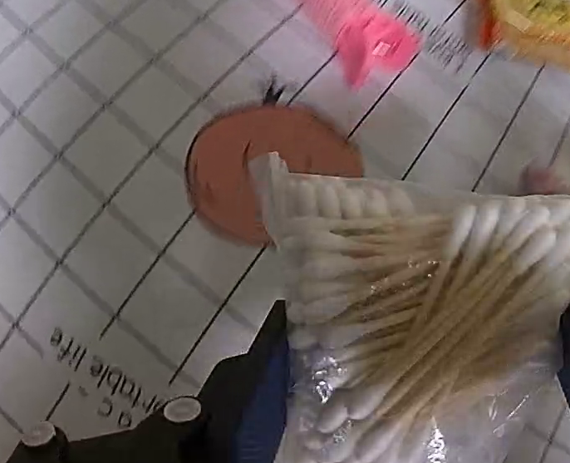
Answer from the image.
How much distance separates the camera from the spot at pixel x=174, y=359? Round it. 0.17m
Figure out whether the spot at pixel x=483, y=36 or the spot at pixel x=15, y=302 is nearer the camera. the spot at pixel x=15, y=302
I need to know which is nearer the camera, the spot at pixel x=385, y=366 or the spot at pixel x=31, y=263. the spot at pixel x=385, y=366
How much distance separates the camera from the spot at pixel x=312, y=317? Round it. 0.10m
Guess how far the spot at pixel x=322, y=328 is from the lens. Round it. 0.10m
